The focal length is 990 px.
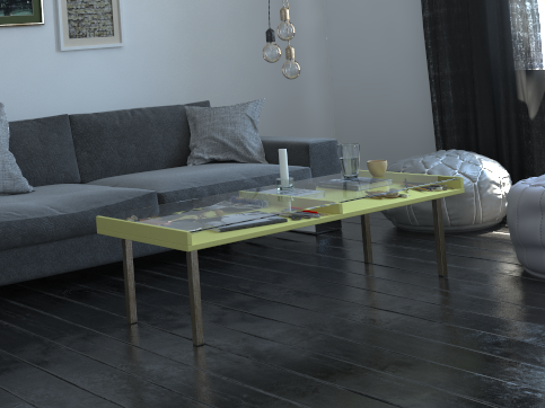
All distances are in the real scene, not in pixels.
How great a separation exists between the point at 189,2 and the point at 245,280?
2.33m

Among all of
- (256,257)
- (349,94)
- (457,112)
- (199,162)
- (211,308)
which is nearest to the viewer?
(211,308)

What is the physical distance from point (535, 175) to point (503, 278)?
60.4 inches

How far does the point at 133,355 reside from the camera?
345cm

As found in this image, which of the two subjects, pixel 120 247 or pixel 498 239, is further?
pixel 498 239

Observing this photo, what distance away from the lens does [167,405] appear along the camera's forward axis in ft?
9.74

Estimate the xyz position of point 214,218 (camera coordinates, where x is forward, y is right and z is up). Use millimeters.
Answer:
(9795, -557, -130)

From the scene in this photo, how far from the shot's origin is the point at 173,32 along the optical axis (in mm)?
6064

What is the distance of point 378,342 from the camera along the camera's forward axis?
3460 mm

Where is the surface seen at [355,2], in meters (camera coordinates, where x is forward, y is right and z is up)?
(6.62, 0.57, 1.34)

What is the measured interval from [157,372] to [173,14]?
3.26 m

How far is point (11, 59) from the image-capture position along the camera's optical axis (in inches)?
212

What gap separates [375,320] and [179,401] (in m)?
0.97

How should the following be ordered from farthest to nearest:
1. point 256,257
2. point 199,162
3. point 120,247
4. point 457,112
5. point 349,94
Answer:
1. point 349,94
2. point 457,112
3. point 199,162
4. point 256,257
5. point 120,247

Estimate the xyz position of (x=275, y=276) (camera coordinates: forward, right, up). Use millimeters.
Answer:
(4474, 11, -305)

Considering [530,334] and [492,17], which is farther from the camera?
[492,17]

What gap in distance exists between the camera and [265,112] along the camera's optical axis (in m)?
6.58

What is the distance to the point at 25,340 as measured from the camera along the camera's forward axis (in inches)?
146

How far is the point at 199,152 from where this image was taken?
5544mm

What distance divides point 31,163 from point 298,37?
7.80ft

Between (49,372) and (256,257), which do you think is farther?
(256,257)

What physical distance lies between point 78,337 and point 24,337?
8.3 inches

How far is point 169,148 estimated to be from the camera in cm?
557
